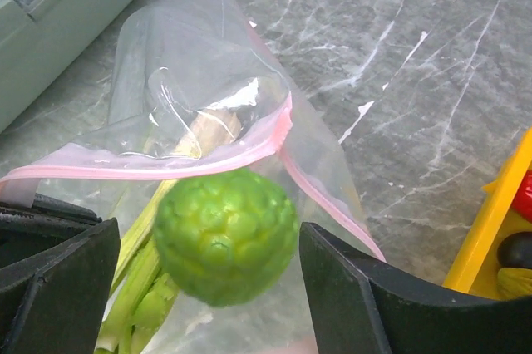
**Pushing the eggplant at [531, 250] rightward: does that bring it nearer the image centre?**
No

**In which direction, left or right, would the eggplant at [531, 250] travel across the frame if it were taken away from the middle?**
Right

